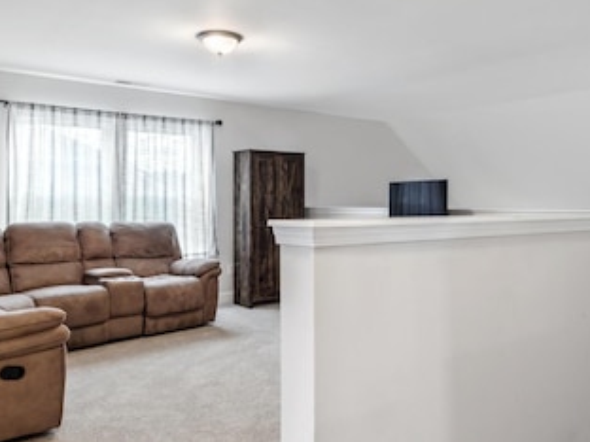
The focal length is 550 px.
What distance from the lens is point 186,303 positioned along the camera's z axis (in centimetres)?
516

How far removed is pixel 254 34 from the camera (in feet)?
12.5

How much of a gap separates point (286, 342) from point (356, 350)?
22cm

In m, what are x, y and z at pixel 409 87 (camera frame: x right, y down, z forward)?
(1.15, -1.33, 5.35)

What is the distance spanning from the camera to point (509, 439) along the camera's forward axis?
7.12 ft

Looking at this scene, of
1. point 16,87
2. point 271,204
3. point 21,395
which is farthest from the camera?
point 271,204

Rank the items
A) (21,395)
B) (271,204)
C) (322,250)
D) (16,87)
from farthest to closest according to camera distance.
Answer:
(271,204), (16,87), (21,395), (322,250)

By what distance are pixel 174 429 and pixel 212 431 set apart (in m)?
0.21

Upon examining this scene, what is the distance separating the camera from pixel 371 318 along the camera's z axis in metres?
1.73

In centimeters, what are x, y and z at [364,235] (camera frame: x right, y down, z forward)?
(22, 4, 169)

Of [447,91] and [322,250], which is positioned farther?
[447,91]

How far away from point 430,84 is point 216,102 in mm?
2486

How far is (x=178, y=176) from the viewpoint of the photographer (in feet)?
20.1

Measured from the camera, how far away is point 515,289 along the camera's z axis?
7.14 ft

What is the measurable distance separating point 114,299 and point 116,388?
1.22m

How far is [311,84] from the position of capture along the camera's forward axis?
5.38 meters

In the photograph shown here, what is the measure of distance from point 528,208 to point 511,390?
15.1ft

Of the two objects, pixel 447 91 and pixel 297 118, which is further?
pixel 297 118

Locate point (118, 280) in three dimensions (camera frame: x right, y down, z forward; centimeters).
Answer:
(-152, 51, 493)

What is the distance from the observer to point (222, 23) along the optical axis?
3.59 metres

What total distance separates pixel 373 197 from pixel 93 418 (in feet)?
17.0

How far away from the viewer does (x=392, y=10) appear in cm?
327
